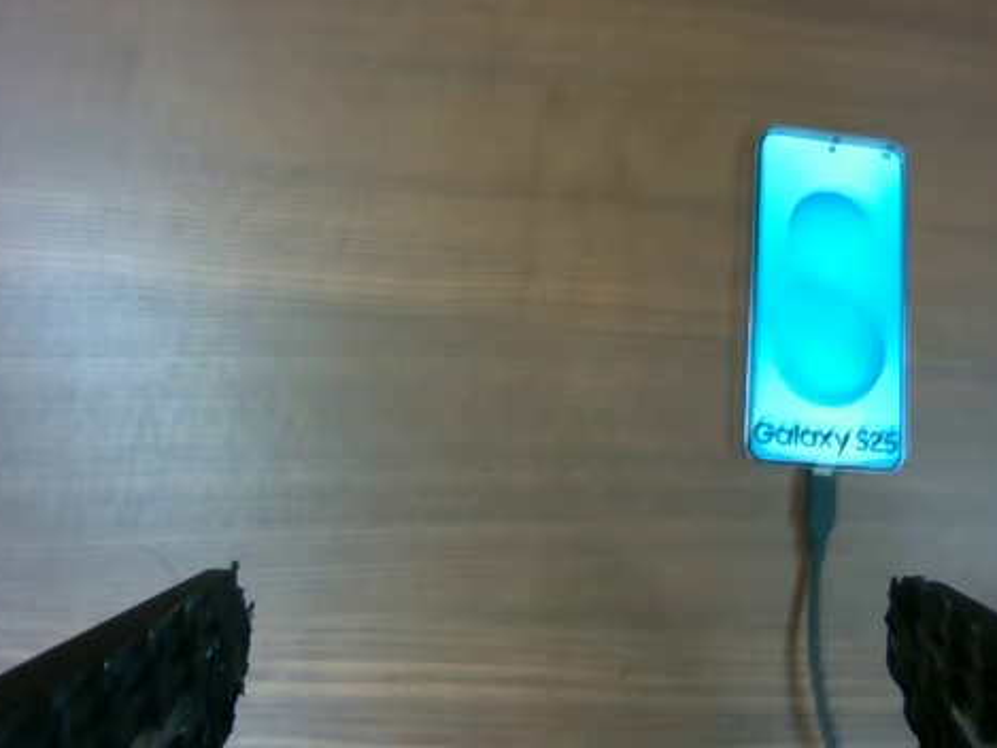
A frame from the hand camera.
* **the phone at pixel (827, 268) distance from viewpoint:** 11.8 inches.
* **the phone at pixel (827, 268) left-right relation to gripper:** Right.
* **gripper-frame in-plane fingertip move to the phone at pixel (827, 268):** 4.2 inches to the right; 0.8 inches down.
